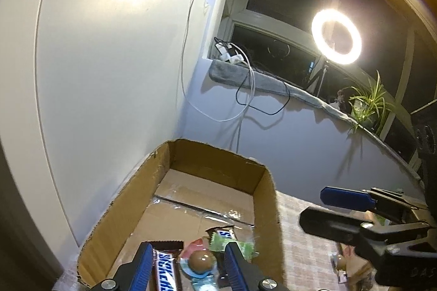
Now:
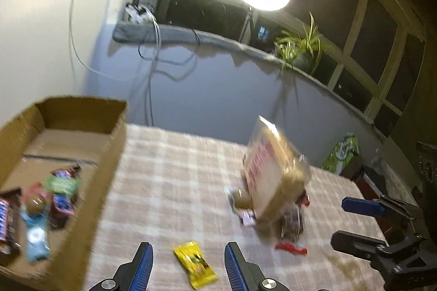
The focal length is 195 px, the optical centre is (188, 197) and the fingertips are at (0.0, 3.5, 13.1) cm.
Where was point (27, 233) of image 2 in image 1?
[197, 289]
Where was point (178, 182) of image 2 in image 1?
[301, 245]
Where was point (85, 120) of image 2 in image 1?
[218, 171]
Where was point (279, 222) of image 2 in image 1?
[361, 281]
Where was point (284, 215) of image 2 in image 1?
[366, 276]
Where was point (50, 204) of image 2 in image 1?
[216, 263]
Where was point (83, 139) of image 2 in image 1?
[221, 191]
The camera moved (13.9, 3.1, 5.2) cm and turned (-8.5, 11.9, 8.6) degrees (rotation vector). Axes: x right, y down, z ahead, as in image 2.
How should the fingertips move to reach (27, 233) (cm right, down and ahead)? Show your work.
Same point in image 1: (197, 289)
Lens distortion: too large to triangulate
Estimated depth ≈ 14.2 cm
Right of the camera ≈ -16.1 cm
Down from the camera ≈ 3.6 cm
Offset = (right, down, depth) − fingertips = (-16.1, 3.6, 14.2) − (0.0, 3.5, 13.1) = (-16.1, 0.1, 1.1) cm
Between the fingers? no
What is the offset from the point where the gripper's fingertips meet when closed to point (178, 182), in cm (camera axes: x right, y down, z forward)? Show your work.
Same point in image 1: (301, 245)
Lens distortion: too large to triangulate
Estimated depth ≈ 25.2 cm
Right of the camera = (x − centre x) × depth ÷ focal length = (178 − 188) × 25.2 ÷ 195 = -1.3 cm
Down from the camera = (y − centre y) × depth ÷ focal length = (182 − 197) × 25.2 ÷ 195 = -1.9 cm
Offset = (right, down, depth) − fingertips = (-1.3, -1.9, 25.2) − (0.0, 3.5, 13.1) = (-1.3, -5.4, 12.1) cm
Between the fingers? no
